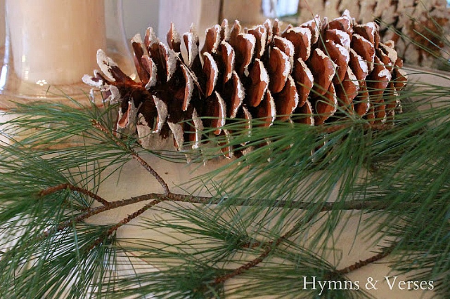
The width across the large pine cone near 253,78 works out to 0.108 meters.
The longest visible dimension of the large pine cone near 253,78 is 0.270 meters.
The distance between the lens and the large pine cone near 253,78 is 0.593 meters.
